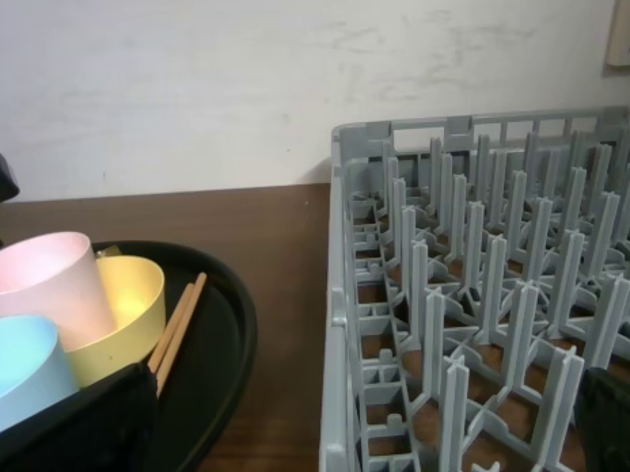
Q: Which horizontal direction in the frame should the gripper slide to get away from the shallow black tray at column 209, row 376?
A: right
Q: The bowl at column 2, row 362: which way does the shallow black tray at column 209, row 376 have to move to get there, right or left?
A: left
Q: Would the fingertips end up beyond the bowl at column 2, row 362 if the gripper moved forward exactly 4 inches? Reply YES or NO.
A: NO
